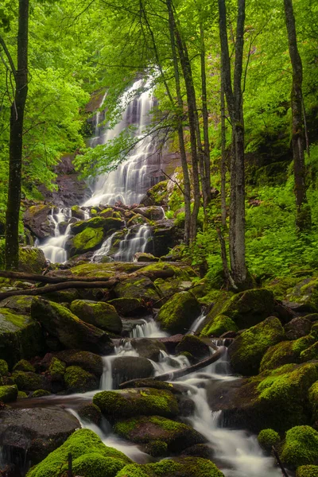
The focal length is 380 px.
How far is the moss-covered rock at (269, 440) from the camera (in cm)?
458.6
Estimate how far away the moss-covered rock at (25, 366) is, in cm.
627.3
